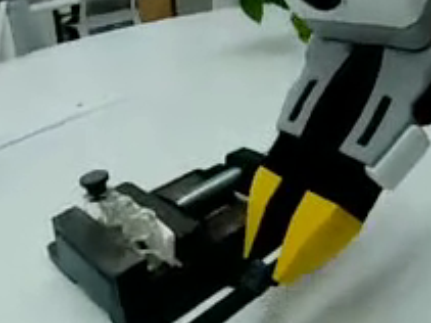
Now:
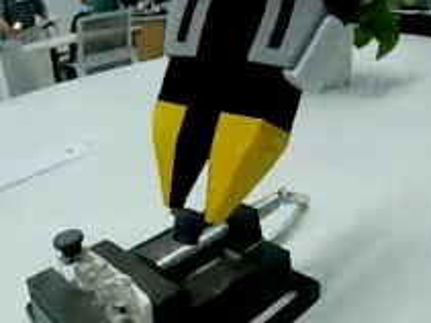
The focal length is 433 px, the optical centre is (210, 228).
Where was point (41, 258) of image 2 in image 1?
[63, 200]
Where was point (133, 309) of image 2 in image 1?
[156, 243]
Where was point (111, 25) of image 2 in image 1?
out of view
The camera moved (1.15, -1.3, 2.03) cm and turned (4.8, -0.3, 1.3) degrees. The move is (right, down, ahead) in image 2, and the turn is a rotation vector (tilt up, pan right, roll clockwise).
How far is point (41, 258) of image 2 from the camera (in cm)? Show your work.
Match in image 1: (63, 200)
Lens distortion: too large to triangulate
Depth ≈ 33.9 cm
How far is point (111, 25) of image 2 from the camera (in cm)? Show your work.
Match in image 1: out of view, so can't triangulate
Depth ≈ 293.0 cm
